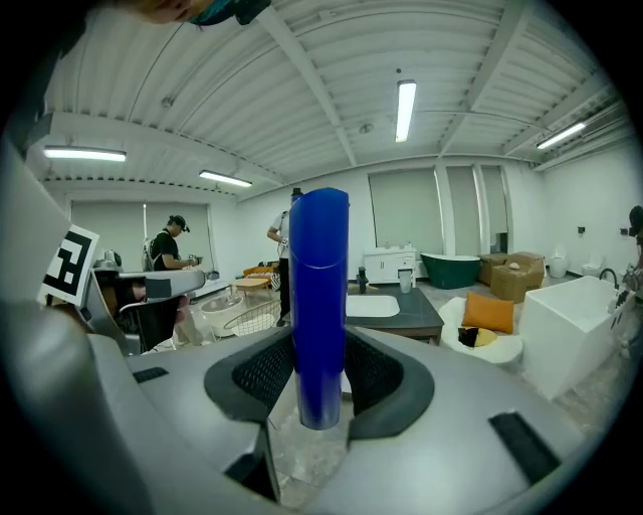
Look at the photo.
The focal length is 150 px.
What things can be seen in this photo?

A blue cylinder held in a gripper, people, a green bathtub, a white tub, cardboard boxes, an orange cushion, a dark table and ceiling lights.

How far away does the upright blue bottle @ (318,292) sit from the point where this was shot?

I'd estimate 0.08m.

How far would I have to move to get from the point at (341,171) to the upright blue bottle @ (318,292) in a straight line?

3.72m

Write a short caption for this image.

Gripper view of a bathroom-style showroom

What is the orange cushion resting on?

A rounded white chair

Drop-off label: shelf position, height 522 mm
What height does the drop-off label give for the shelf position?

522 mm

